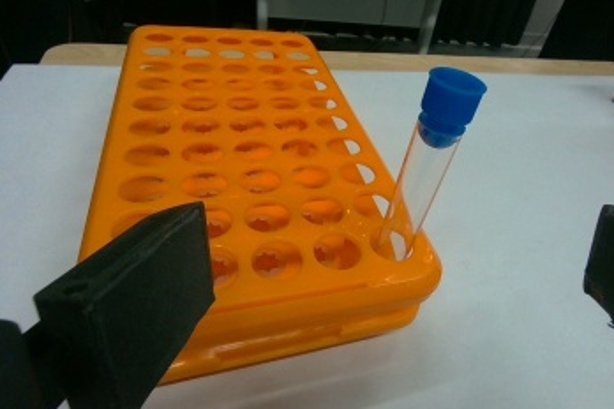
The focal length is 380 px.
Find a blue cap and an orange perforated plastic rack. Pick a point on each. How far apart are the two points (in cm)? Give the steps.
Blue cap: at (454, 92), depth: about 10.3 cm
Orange perforated plastic rack: at (235, 133), depth: about 19.2 cm
Offset in the image plane: about 8.9 cm
Depth offset = 19.2 - 10.3 = 8.9 cm
Distance = sqrt(offset in the image plane^2 + depth offset^2) = sqrt(8.9^2 + 8.9^2) = 12.6 cm
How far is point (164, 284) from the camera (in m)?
0.069
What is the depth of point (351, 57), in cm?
46.7
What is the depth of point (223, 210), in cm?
15.2
